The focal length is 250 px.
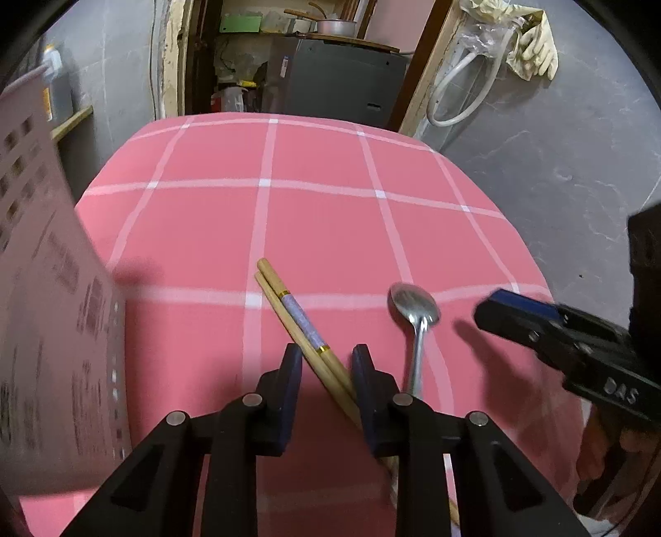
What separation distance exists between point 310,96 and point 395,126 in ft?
1.225

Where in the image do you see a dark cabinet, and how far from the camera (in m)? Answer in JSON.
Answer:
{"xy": [339, 78], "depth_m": 0.756}

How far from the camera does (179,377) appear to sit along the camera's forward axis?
0.344 ft

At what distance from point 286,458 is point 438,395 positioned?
0.288ft

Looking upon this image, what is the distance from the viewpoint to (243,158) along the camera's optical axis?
0.202m

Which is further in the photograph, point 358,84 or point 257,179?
point 358,84

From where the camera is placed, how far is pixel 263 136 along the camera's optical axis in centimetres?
22.2

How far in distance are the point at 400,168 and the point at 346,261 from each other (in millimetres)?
148

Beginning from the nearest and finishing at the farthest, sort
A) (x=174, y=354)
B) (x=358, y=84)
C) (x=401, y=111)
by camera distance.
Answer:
(x=174, y=354) → (x=401, y=111) → (x=358, y=84)

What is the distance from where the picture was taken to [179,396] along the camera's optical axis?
0.326 feet

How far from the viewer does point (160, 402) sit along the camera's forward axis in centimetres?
9.4

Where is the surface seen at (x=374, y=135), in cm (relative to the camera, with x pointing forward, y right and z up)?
(27.0, 5.9, 18.8)

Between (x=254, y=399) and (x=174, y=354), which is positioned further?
(x=174, y=354)

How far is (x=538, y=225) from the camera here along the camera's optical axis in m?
0.450

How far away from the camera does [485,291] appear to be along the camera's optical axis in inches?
6.77

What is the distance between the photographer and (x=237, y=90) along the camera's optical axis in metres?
1.120

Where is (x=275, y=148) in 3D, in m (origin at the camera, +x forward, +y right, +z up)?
(0.216, -0.049, 0.134)

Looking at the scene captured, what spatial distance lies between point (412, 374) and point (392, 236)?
109mm
